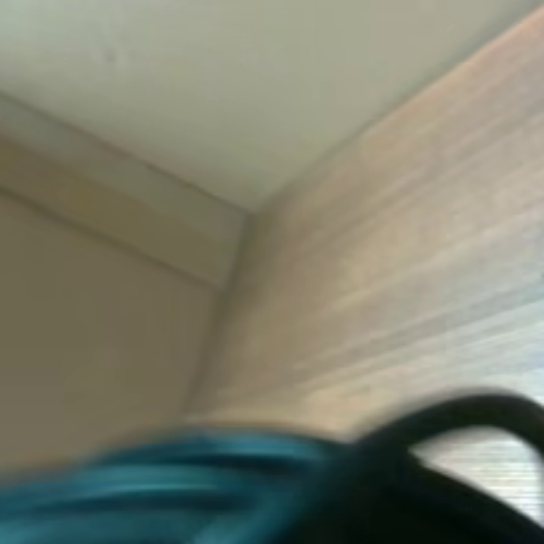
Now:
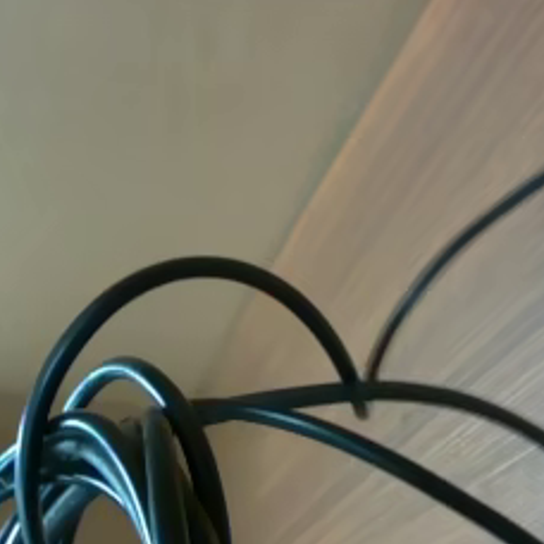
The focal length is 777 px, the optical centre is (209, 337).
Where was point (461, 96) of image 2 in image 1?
out of view
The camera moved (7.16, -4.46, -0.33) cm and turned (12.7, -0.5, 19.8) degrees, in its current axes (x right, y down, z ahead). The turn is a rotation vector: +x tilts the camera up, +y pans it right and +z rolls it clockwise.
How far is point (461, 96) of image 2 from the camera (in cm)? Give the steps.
Match in image 1: out of view, so can't triangulate
Depth: about 40.6 cm
